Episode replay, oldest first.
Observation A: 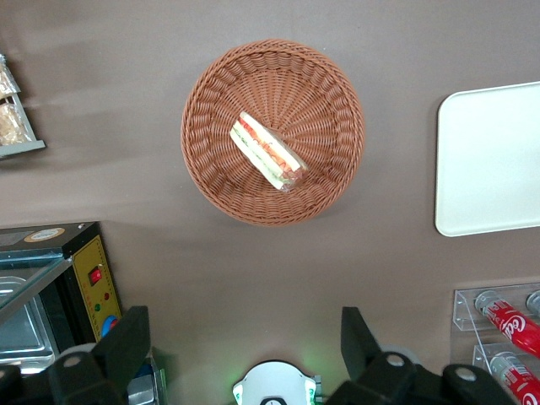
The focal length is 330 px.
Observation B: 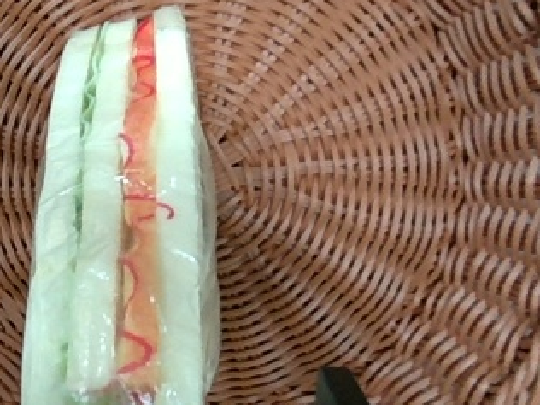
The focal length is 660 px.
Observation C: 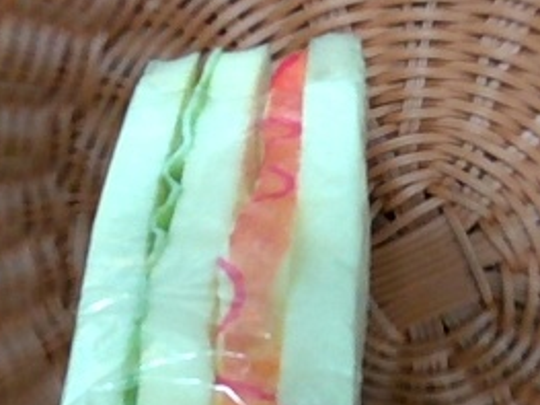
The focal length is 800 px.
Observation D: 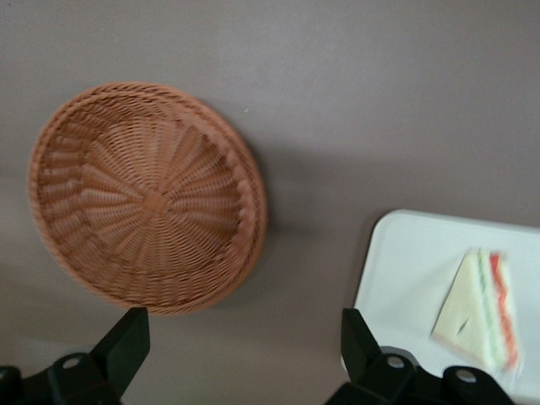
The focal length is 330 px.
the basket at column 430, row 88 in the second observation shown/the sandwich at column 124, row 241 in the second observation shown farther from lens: basket
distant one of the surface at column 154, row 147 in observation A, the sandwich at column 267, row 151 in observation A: surface at column 154, row 147 in observation A
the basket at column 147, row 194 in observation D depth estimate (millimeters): 430
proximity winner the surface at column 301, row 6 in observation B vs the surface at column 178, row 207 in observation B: surface at column 178, row 207 in observation B
